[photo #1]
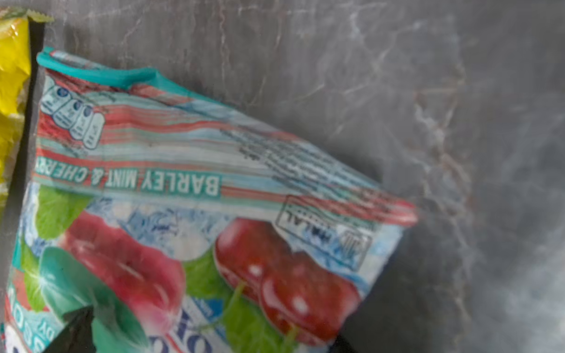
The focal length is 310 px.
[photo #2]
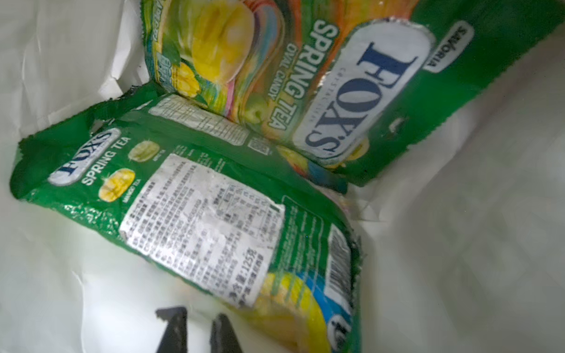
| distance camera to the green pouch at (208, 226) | 0.13 m |
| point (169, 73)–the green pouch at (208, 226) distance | 0.11 m |
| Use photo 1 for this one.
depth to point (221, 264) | 0.08 m |
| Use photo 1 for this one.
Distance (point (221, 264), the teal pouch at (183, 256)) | 0.01 m |
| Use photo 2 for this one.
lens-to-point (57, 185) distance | 0.12 m |
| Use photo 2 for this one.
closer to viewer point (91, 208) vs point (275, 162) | point (91, 208) |
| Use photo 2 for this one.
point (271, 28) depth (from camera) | 0.16 m |
